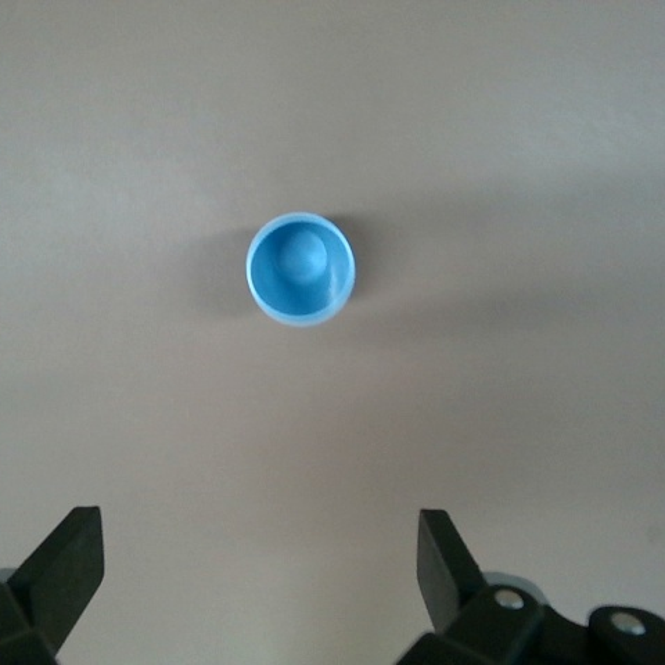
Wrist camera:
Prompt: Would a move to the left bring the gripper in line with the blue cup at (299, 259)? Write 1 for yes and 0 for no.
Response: 0

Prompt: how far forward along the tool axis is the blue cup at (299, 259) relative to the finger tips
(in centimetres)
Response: 32.6 centimetres.

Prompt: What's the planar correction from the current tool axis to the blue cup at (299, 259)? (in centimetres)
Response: Right by 1.5 centimetres, up by 10.4 centimetres.

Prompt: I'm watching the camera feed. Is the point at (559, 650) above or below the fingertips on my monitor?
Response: Below.

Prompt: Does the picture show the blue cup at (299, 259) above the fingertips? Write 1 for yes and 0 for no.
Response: 1.

